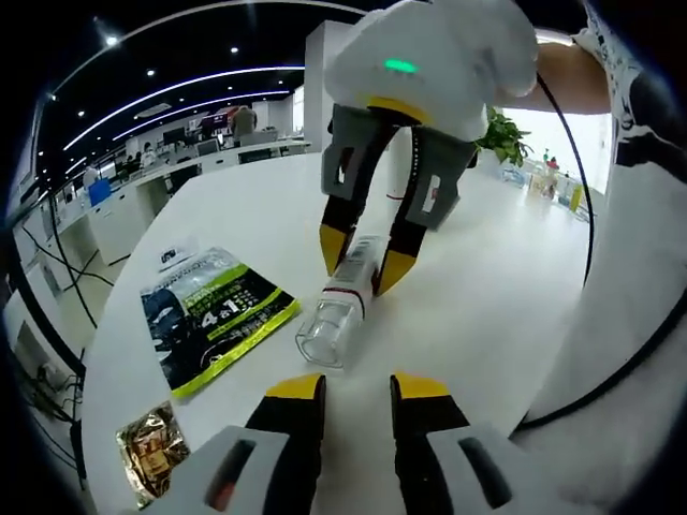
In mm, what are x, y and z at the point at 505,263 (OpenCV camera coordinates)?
(183, -10, 230)

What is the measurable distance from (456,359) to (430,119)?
139 millimetres

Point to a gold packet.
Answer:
(150, 456)

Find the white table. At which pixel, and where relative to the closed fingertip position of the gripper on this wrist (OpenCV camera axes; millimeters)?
(483, 268), offset (145, -54, 95)

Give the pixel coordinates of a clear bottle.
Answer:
[341, 306]

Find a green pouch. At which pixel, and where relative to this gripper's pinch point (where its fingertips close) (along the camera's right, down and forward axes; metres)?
[209,317], offset (-0.112, -0.014, 0.027)

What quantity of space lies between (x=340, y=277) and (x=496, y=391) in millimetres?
132

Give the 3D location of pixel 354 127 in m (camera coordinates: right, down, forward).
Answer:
(0.001, -0.087, 0.116)

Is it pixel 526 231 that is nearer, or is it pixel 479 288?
pixel 479 288

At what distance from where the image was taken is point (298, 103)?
433.8 cm

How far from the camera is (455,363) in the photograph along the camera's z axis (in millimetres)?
130

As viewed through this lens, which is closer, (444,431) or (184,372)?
(444,431)

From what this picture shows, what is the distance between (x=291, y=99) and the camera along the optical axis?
440.9 cm

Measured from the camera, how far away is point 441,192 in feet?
0.408

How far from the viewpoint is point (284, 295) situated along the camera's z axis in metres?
0.177

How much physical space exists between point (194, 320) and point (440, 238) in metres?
0.281

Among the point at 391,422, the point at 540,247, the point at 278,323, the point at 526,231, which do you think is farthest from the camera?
the point at 526,231

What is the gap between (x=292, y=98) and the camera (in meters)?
4.391

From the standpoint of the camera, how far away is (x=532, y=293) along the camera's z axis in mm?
185

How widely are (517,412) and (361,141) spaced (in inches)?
7.72

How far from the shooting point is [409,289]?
0.191 m
